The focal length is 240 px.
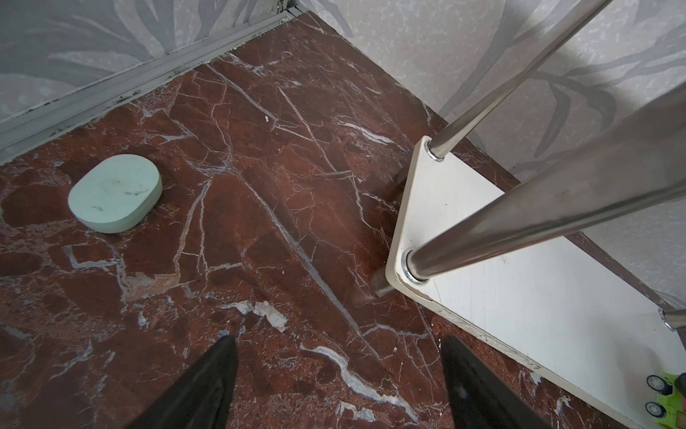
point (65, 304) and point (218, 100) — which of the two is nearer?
point (65, 304)

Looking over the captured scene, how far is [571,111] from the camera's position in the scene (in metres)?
0.443

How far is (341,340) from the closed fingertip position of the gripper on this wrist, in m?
0.142

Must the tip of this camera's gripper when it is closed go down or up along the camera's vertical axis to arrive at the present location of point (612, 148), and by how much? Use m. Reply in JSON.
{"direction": "up", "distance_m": 0.076}

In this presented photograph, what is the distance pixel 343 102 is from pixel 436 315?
313 millimetres

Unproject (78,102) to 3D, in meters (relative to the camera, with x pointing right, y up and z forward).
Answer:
(-0.272, 0.107, 0.249)

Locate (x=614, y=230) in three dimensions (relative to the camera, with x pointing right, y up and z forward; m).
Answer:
(0.625, -0.037, 0.550)

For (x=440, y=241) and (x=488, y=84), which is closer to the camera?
(x=440, y=241)

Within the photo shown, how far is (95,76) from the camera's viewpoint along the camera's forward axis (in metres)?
0.276

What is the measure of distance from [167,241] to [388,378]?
22.7cm

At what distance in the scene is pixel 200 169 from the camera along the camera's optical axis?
0.237 m

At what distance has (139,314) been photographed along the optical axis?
0.172 meters

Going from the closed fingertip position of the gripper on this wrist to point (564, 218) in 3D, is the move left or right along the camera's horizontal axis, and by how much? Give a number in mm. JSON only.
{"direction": "right", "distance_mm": 108}

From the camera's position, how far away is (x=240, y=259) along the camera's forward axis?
0.216m

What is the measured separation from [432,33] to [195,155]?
0.458 m

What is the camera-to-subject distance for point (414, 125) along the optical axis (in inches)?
17.39

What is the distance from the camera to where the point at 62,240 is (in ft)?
0.563

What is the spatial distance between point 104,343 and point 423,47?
1.911 ft

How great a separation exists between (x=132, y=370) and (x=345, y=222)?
208 mm

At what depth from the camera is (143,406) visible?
0.154 m

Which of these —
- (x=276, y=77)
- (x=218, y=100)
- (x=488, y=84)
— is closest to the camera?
(x=218, y=100)

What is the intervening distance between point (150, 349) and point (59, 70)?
0.285 metres

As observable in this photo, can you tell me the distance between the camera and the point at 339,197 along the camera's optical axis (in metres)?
0.295

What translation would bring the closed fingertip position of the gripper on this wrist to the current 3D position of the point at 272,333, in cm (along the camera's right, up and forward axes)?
(-5.7, -4.3, 10.8)

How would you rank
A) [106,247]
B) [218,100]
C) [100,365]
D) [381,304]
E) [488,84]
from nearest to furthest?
[100,365] < [106,247] < [381,304] < [218,100] < [488,84]

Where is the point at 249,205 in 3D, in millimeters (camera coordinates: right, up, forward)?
(-92, 7, 242)

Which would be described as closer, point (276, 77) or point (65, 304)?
point (65, 304)
